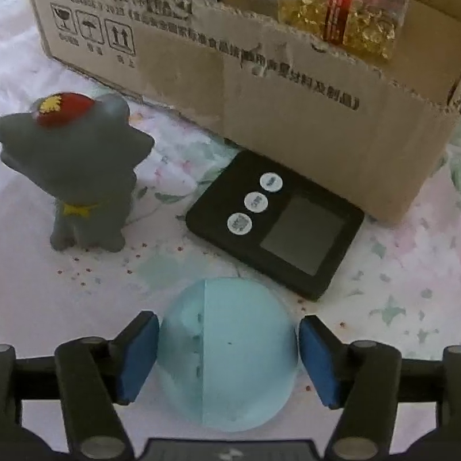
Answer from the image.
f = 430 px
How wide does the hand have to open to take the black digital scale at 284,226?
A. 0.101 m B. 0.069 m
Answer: B
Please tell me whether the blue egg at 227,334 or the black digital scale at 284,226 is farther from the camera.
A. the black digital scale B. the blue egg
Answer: A
